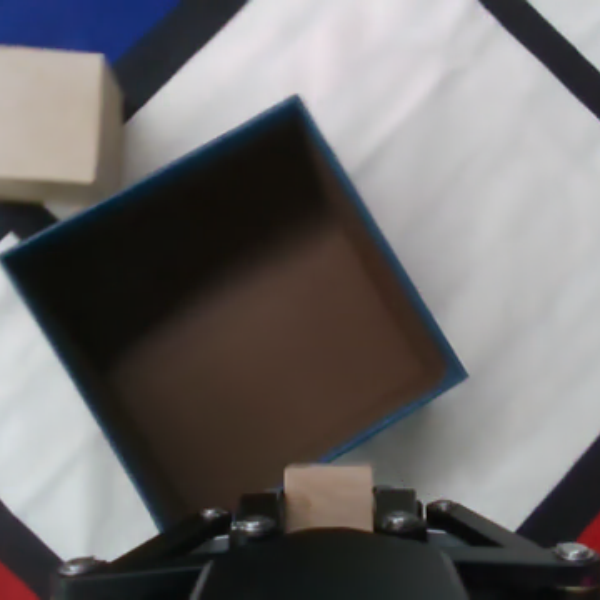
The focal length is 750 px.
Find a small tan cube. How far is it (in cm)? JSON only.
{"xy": [329, 497], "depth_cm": 14.6}
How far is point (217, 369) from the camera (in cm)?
38.7
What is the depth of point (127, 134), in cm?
39.2
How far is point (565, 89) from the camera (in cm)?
42.3
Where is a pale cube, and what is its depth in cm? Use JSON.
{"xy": [34, 115], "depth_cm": 33.0}
